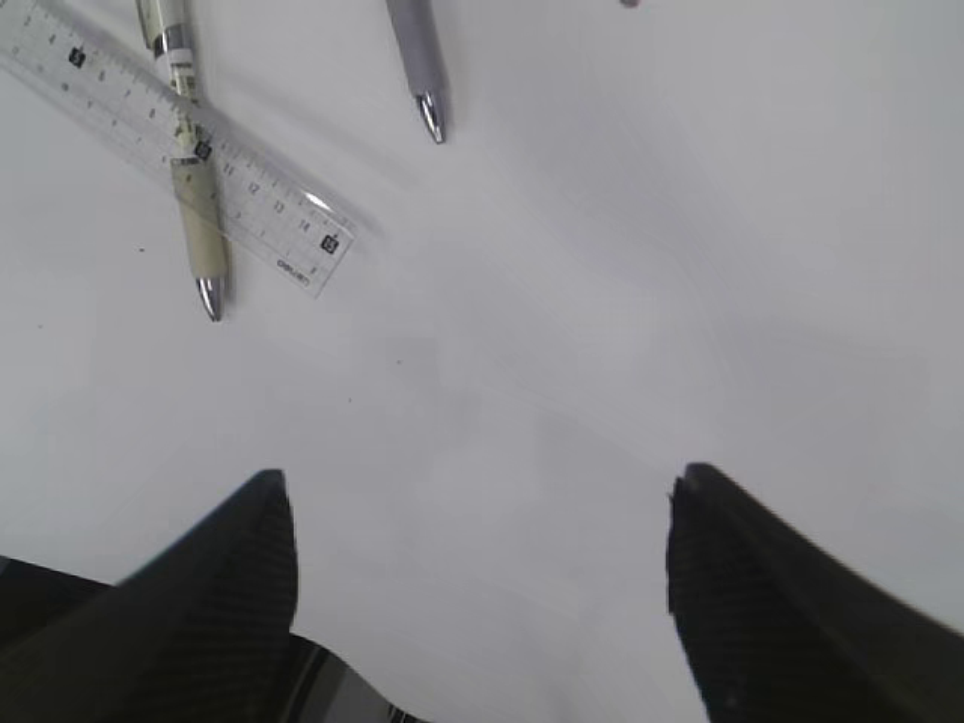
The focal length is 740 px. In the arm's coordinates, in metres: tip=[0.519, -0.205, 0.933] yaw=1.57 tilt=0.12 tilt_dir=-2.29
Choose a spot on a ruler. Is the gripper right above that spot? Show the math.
Ruler: pixel (279, 217)
Going straight down, the gripper lands at: (507, 267)
Error right in the image ≈ -0.073 m
Error up in the image ≈ 0.019 m
Image right, in the arm's axes = (cos(yaw), sin(yaw)) = (cos(1.57), sin(1.57)) = (0.001, 1.000)
Image up, in the arm's axes = (-sin(yaw), cos(yaw)) = (-1.000, 0.001)
Move = error right × image right + error up × image up = -0.073 × (0.001, 1.000) + 0.019 × (-1.000, 0.001) = (-0.019, -0.073) m
Goal = tip + move = (0.519, -0.205) + (-0.019, -0.073) = (0.500, -0.278) m
Length of the move = √((-0.019)² + (-0.073)²) = 0.075 m
Lined up (within 0.02 m)? 0.075 ≥ 0.02, so no
